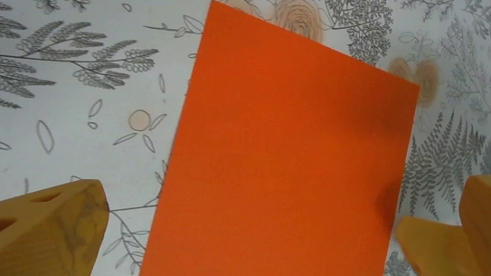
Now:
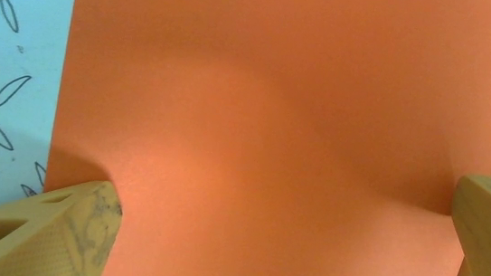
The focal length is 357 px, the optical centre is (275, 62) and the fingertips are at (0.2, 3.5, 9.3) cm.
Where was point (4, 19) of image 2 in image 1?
[159, 86]
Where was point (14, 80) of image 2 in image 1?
[160, 115]
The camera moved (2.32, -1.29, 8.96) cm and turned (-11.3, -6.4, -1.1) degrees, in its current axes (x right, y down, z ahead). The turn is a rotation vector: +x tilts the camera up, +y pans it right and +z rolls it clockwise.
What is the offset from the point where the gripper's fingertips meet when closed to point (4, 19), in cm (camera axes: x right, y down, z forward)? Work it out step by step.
In image 1: (159, 86)
Lens distortion: small
Without the rotation = (159, 86) rotated by (11.3, 6.4, 1.1) degrees = (201, 14)
Parallax in x = 201 − 4 = 197 px
Pixels from centre = 201 − 275 = -74 px
Depth = (focal length × move right − pixels from centre × move ahead) / parallax = (357 × 2.32 − (-74) × 8.96) / 197 = (828.24 − (-663.04)) / 197 = 1491.28 / 197 = 7.6 cm
Right of the camera = (x − centre x) × depth / focal length = (4 − 275) × 7.6 / 357 = -5.8 cm
Down from the camera = (y − centre y) × depth / focal length = (19 − 62) × 7.6 / 357 = -0.9 cm
From the fingertips = (right, down, depth) − fingertips = (-5.8, -0.9, 7.6) − (0.2, 3.5, 9.3) = (-6.0, -4.4, -1.7) cm
Is that point where the fingertips would close? no
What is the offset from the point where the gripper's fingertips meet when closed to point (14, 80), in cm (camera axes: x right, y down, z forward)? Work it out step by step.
In image 1: (160, 115)
Lens distortion: small
Without the rotation = (160, 115) rotated by (11.3, 6.4, 1.1) degrees = (203, 42)
Parallax in x = 203 − 14 = 189 px
Pixels from centre = 203 − 275 = -72 px
Depth = (focal length × move right − pixels from centre × move ahead) / parallax = (357 × 2.32 − (-72) × 8.96) / 189 = (828.24 − (-645.12)) / 189 = 1473.36 / 189 = 7.8 cm
Right of the camera = (x − centre x) × depth / focal length = (14 − 275) × 7.8 / 357 = -5.7 cm
Down from the camera = (y − centre y) × depth / focal length = (80 − 62) × 7.8 / 357 = 0.4 cm
From the fingertips = (right, down, depth) − fingertips = (-5.7, 0.4, 7.8) − (0.2, 3.5, 9.3) = (-5.9, -3.1, -1.5) cm
Is that point where the fingertips would close? no
